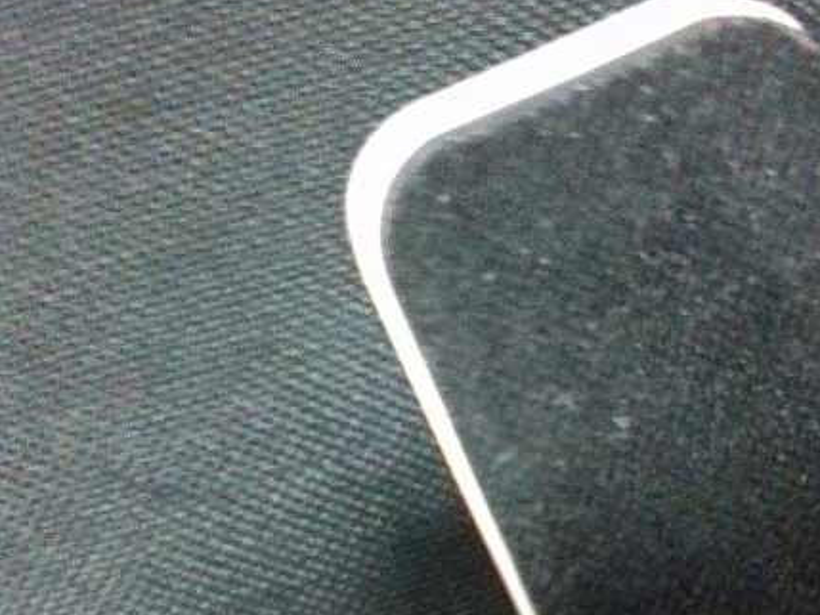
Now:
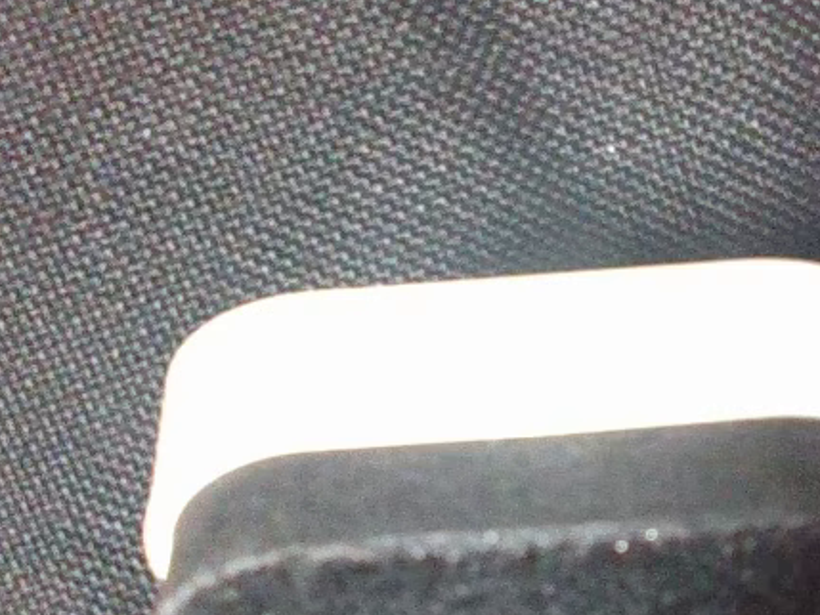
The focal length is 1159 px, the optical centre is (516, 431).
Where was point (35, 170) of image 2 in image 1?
out of view
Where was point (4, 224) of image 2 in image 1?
out of view
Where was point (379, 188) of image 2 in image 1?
out of view
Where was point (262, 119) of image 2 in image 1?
out of view
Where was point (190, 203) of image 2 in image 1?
out of view
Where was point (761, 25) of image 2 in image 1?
out of view
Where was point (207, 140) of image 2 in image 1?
out of view
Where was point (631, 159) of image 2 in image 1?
out of view
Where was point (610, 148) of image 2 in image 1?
out of view
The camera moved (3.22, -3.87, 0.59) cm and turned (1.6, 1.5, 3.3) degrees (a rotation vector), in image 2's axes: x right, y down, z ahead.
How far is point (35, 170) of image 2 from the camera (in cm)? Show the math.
Same point in image 1: out of view, so can't triangulate
Depth ≈ 14.2 cm
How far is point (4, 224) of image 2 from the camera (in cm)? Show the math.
Same point in image 1: out of view, so can't triangulate
Depth ≈ 14.2 cm
